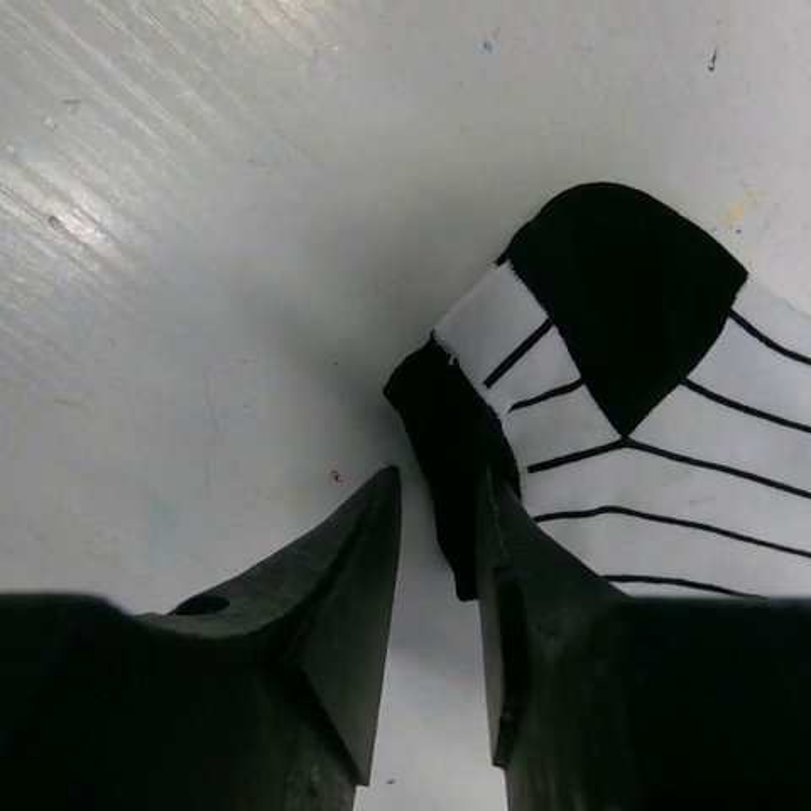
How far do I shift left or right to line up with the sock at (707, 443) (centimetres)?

right by 6.8

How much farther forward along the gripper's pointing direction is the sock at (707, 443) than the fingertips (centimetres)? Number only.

1.8

